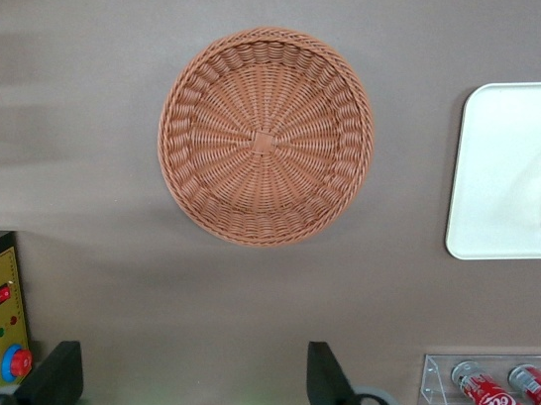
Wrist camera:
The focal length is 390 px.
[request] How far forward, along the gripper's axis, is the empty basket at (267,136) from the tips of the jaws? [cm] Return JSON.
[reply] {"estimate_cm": 42.2}
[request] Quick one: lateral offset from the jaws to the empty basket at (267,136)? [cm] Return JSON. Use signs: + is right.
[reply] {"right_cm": 7.3}
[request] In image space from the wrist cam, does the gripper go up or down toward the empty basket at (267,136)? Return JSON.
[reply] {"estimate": "up"}
